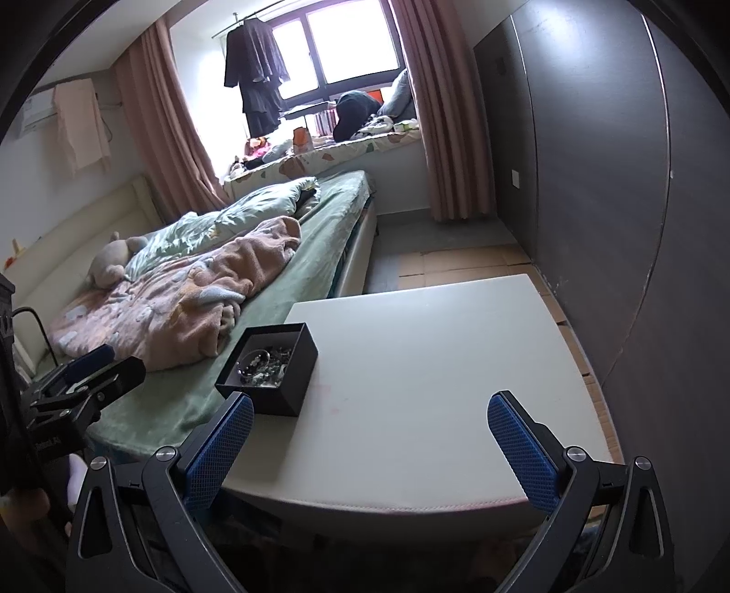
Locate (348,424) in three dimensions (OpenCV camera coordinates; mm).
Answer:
(-24, 127, 307)

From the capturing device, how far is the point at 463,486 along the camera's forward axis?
21.6 centimetres

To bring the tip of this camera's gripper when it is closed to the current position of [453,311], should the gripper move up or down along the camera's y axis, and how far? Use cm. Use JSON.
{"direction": "up", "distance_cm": 4.1}

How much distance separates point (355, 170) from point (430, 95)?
669mm

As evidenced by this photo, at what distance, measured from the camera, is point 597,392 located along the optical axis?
62.3 cm

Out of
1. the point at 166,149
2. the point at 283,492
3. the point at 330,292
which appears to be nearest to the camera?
the point at 283,492

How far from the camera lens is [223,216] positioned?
99.7cm

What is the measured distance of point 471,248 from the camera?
1.444 m

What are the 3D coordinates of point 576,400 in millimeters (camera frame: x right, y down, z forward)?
(231, 96, 240)

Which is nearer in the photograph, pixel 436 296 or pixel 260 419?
pixel 260 419

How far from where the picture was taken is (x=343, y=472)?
258 mm

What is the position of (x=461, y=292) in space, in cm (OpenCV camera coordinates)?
(15.3, -3.7, 44.9)

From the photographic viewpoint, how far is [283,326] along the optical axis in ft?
1.268

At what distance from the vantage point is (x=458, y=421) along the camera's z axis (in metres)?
0.277

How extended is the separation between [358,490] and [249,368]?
221mm

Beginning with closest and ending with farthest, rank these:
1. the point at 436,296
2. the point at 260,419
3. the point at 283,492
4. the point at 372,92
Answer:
the point at 283,492 → the point at 260,419 → the point at 436,296 → the point at 372,92

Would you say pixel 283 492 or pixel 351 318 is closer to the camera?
pixel 283 492

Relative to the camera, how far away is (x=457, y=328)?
1.271 ft

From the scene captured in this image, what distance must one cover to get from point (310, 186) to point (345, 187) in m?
0.173

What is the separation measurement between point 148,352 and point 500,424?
611mm

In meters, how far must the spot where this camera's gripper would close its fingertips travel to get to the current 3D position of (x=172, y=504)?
0.099

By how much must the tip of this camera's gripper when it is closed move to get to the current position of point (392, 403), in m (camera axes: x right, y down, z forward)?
(0.025, 0.068, 0.188)

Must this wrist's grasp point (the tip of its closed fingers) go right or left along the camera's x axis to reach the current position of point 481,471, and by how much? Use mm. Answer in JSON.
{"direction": "right", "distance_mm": 105}

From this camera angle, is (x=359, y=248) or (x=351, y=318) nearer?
(x=351, y=318)

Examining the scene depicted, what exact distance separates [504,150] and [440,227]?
67.2 centimetres

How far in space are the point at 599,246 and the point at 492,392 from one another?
26.30 inches

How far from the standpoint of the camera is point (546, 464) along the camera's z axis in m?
0.061
